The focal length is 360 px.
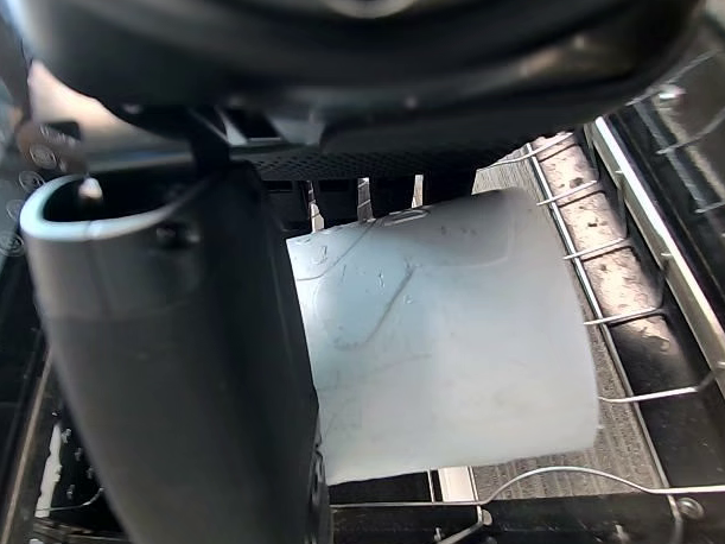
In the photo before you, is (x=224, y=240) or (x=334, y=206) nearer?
(x=224, y=240)

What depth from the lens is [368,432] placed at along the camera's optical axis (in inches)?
3.23

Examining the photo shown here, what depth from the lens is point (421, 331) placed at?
0.083m

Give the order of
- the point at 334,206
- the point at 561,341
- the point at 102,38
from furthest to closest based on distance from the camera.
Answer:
1. the point at 334,206
2. the point at 561,341
3. the point at 102,38

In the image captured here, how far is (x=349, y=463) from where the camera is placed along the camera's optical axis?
0.082m

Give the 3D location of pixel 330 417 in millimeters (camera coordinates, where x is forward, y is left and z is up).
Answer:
(83, 7, -34)

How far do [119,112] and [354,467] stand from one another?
8.0cm

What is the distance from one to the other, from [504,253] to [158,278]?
0.072 metres

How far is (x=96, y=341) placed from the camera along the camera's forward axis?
45mm

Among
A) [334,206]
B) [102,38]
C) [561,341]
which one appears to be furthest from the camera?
[334,206]

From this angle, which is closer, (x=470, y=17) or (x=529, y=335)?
(x=470, y=17)

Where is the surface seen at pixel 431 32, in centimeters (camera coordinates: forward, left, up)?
(4.5, -0.9, 3.0)

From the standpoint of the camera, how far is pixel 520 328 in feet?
0.265

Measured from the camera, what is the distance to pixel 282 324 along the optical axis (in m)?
0.061

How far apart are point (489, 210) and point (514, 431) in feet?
0.172

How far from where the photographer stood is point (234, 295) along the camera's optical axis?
5.2cm

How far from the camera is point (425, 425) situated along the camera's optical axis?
81 mm

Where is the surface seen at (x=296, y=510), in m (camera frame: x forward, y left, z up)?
(0.064, 0.012, -0.043)

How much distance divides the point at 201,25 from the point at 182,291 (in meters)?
0.032

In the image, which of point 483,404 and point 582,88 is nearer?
point 582,88

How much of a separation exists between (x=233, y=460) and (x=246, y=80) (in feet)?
0.174

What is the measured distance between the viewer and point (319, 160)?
76mm

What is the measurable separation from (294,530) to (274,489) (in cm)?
1.1
